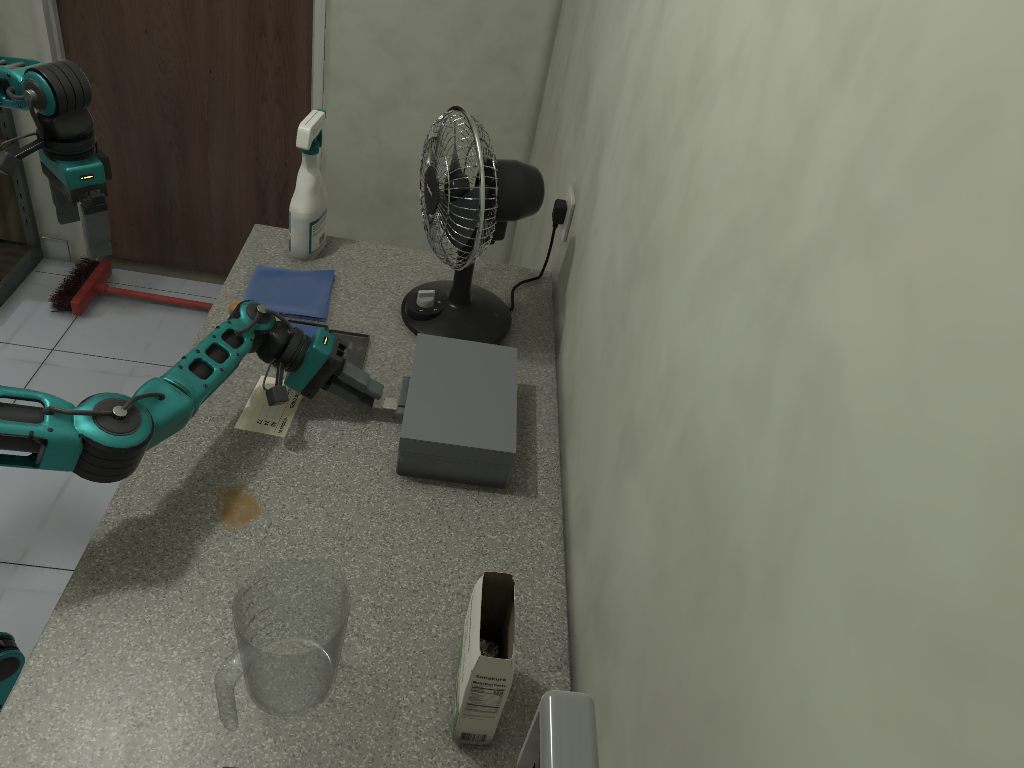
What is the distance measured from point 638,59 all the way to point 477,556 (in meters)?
0.735

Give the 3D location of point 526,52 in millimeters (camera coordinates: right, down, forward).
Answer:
(44, -999, 2446)

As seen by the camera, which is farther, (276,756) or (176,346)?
(176,346)

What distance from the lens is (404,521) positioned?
1141 millimetres

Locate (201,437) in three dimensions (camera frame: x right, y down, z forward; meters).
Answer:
(-0.456, 0.079, 1.193)

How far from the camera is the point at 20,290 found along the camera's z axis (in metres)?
2.765

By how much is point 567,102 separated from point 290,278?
0.802 metres

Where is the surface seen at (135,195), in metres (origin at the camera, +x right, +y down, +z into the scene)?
(-1.312, -0.657, 2.829)

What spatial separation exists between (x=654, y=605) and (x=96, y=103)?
263.9 centimetres

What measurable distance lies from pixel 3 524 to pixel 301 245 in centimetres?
119.8

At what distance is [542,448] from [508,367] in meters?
0.142

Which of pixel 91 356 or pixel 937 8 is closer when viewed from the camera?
pixel 937 8

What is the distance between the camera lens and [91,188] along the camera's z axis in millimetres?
1093

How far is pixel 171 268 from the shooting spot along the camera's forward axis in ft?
9.882

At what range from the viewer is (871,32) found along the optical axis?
1.581ft

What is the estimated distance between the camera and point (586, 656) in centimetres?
94.9

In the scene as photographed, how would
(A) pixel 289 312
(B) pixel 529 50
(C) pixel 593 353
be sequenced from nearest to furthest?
(C) pixel 593 353 → (A) pixel 289 312 → (B) pixel 529 50

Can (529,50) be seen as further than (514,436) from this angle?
Yes

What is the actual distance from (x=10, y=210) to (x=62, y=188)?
2062mm

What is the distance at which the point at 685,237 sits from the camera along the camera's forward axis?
2.618 ft

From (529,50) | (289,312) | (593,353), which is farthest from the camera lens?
(529,50)

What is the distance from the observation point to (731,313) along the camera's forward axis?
64.4cm

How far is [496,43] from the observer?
2.431 m
